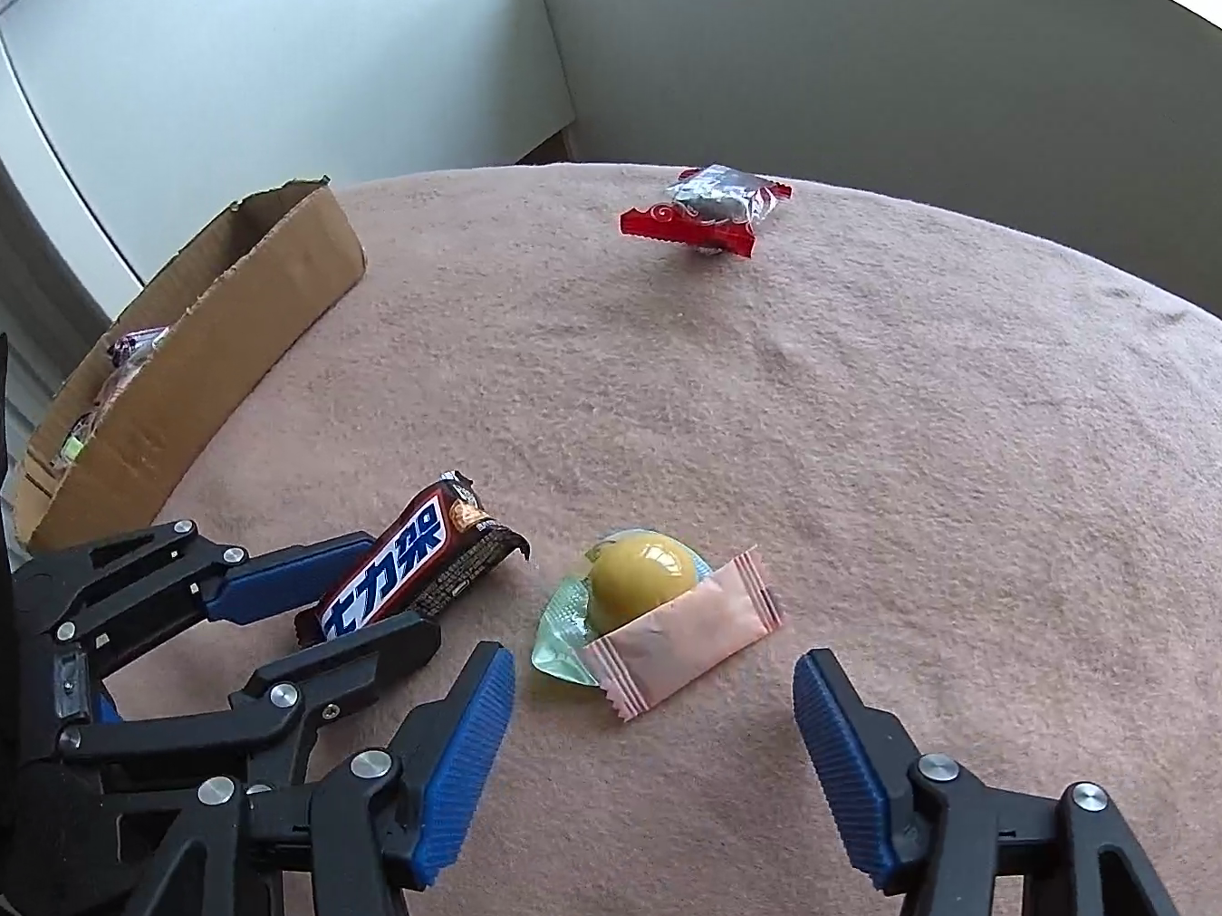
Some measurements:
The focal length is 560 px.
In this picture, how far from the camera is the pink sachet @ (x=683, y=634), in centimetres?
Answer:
13.0 cm
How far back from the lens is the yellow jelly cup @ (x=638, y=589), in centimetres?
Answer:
13.2 cm
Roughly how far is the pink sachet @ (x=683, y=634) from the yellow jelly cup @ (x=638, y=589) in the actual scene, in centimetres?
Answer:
1.5 cm
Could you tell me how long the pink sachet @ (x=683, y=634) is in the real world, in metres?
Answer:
0.048 m
